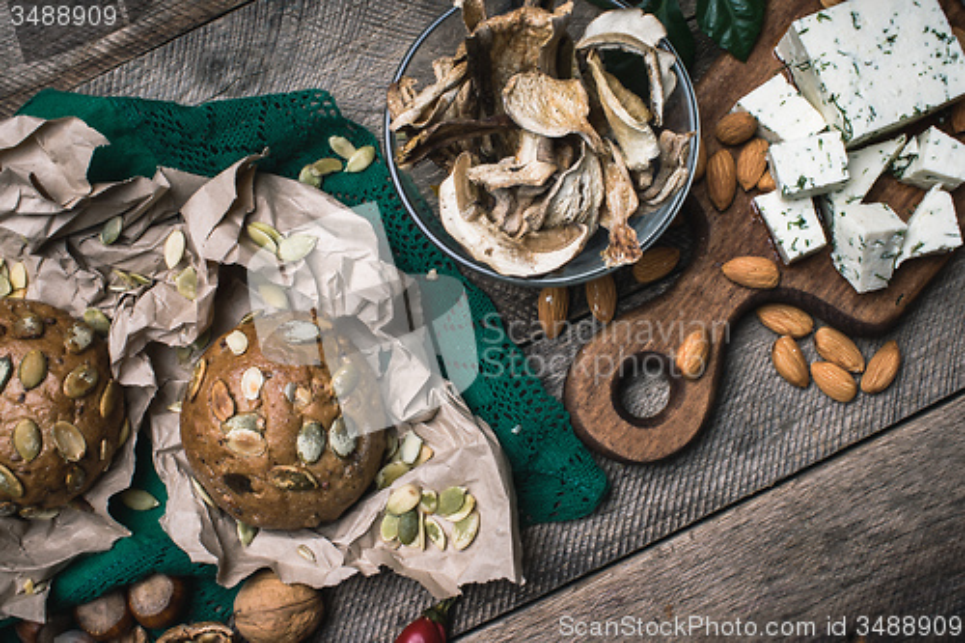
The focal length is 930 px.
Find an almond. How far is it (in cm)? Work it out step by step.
Position in the image: (720, 178)
Opposite edges: (720, 149), (722, 211)
Size in pixels = sqrt((722 - 720)^2 + (211 - 149)^2) = 62 px
Real size: about 2.4 cm
Depth = focal length * real size / size in pixels = 930 * 2.4 / 62 = 36.0 cm
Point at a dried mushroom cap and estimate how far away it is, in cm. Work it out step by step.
Position in the image: (504, 246)
Opposite edges: (441, 209), (566, 261)
Size in pixels = sqrt((566 - 441)^2 + (261 - 209)^2) = 135 px
Real size: about 4.7 cm
Depth = focal length * real size / size in pixels = 930 * 4.7 / 135 = 32.4 cm
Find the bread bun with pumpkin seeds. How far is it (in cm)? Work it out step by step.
Position in the image: (282, 421)
Opposite edges: (271, 315), (296, 528)
Size in pixels = sqrt((296 - 271)^2 + (528 - 315)^2) = 214 px
Real size: about 7.9 cm
Depth = focal length * real size / size in pixels = 930 * 7.9 / 214 = 34.3 cm
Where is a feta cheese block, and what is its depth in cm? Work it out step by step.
Position in the image: (782, 111)
Opposite edges: (747, 95), (823, 130)
Size in pixels = sqrt((823 - 747)^2 + (130 - 95)^2) = 84 px
Real size: about 3.2 cm
Depth = focal length * real size / size in pixels = 930 * 3.2 / 84 = 35.4 cm
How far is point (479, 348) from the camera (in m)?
0.371
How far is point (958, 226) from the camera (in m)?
0.354
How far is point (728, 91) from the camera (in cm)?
36.7
